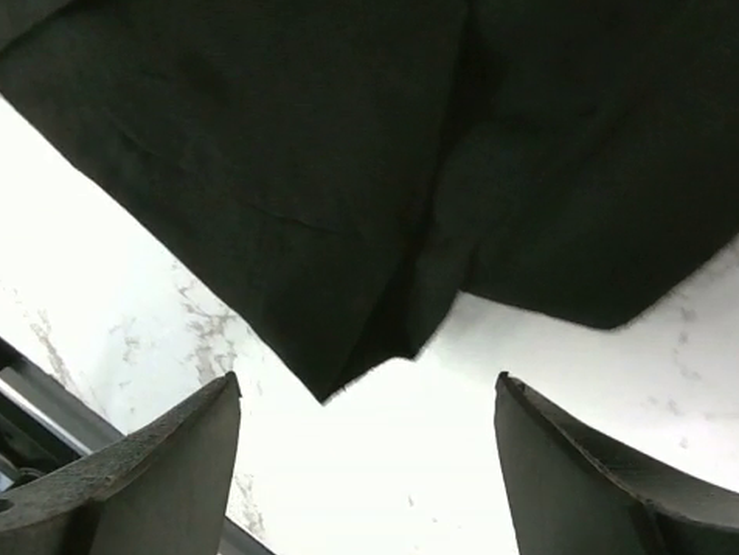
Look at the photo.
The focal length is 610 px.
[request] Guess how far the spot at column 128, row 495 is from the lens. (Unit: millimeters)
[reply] 82
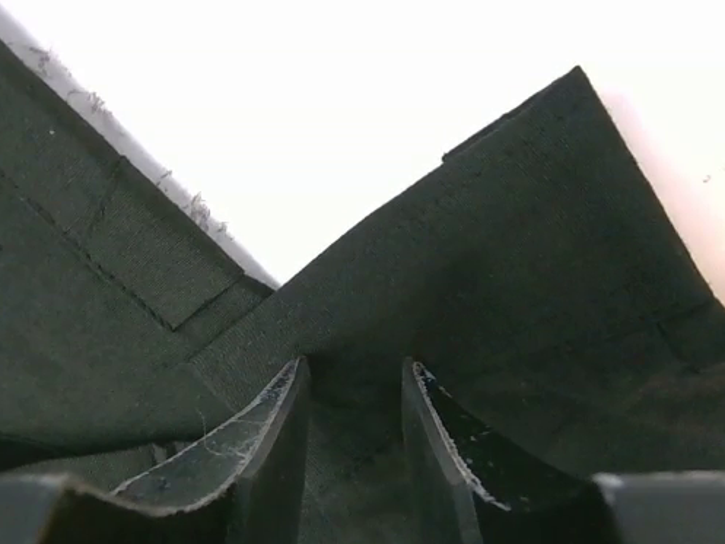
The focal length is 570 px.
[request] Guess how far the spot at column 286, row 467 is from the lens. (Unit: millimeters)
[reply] 112
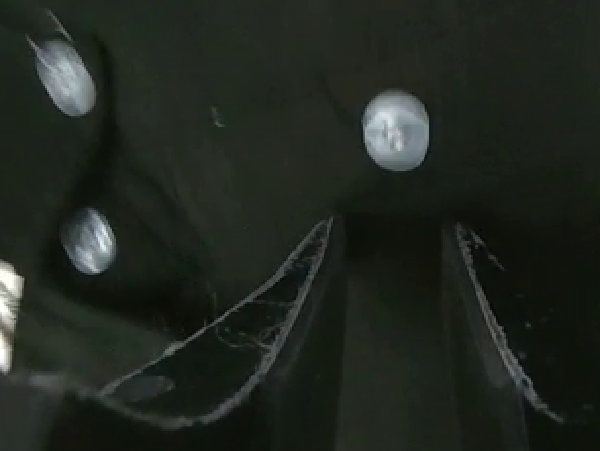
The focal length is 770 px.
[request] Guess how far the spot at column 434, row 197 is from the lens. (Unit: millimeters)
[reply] 141
